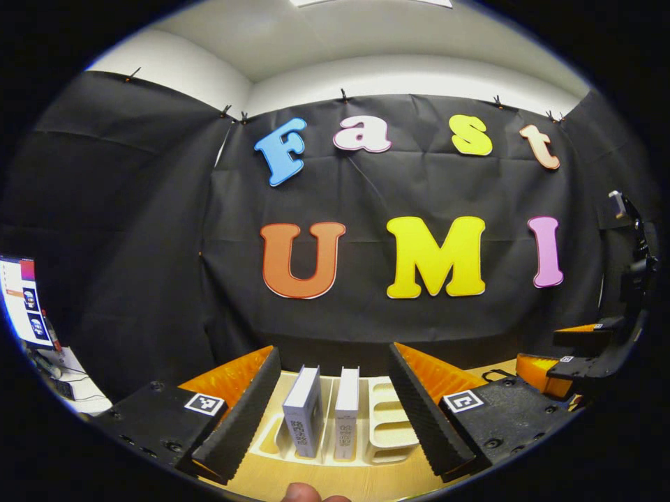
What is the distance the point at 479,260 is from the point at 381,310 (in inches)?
14.08

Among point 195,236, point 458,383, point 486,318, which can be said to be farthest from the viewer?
point 195,236

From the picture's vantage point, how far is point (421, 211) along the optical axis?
641 mm

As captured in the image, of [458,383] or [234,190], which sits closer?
[458,383]

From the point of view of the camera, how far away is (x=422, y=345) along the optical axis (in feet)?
1.987

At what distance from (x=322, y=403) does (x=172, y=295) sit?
2.006 feet

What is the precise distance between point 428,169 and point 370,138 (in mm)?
255

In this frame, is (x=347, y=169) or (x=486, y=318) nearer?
(x=486, y=318)

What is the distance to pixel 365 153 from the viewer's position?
71.0cm

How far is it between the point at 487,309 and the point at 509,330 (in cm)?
15.6

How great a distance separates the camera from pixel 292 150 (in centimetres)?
76.4

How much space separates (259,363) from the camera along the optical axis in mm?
118

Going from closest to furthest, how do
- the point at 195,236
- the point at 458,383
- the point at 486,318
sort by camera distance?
the point at 458,383
the point at 486,318
the point at 195,236

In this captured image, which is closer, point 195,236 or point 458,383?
point 458,383

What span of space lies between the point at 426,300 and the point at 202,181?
95.8 cm

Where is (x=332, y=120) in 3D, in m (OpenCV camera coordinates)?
(-0.012, -0.615, 0.765)

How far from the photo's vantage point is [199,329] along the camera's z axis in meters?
0.659

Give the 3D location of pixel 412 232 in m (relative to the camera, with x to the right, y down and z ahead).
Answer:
(0.237, -0.064, 0.642)

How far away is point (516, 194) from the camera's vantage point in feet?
1.814

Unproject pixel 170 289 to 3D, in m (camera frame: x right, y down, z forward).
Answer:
(-0.564, 0.149, 0.592)

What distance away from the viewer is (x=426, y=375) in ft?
0.311

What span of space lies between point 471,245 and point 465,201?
0.526 ft

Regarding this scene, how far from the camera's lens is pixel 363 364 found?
647 mm
